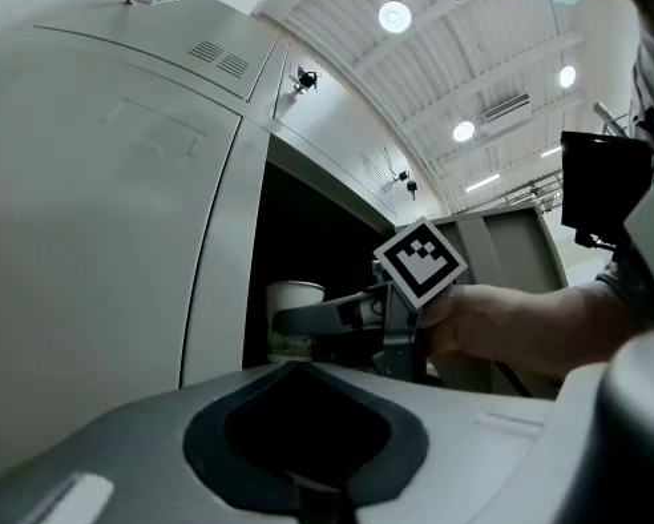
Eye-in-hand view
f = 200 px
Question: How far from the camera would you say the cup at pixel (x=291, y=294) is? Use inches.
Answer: approximately 8.1in

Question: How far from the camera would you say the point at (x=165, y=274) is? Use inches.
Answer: approximately 2.8in

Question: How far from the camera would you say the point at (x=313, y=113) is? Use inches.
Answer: approximately 10.2in

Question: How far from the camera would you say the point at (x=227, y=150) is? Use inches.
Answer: approximately 4.8in

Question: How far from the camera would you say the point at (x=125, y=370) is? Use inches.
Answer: approximately 1.9in

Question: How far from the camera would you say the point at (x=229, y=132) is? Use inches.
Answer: approximately 5.0in

